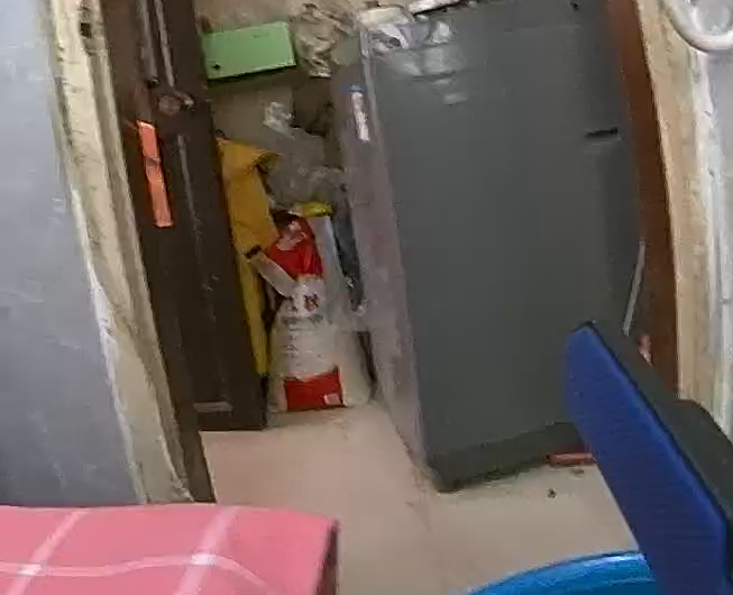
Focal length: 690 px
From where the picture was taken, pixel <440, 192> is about 43.7 inches away.
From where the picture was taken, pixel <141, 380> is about 30.9 inches away.
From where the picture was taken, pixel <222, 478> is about 56.9 inches away.
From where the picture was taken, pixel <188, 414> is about 35.7 inches away.
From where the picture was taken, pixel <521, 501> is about 46.6 inches away.
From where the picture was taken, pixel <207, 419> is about 64.9 inches away.
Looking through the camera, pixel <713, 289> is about 31.5 inches away.
